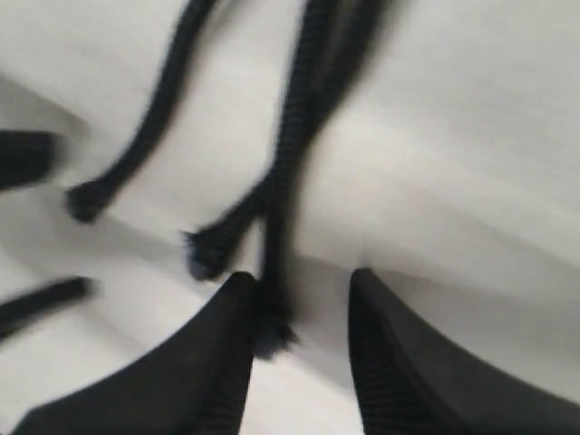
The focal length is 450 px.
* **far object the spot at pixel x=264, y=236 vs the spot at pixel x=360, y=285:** The spot at pixel x=264, y=236
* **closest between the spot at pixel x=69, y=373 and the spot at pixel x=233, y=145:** The spot at pixel x=233, y=145
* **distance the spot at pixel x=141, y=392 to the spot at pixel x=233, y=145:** 0.075 m
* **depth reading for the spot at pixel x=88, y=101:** 0.141 m
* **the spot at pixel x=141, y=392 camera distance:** 0.061 m
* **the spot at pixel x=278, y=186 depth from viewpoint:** 0.117 m
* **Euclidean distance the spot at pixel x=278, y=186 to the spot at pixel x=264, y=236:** 0.018 m
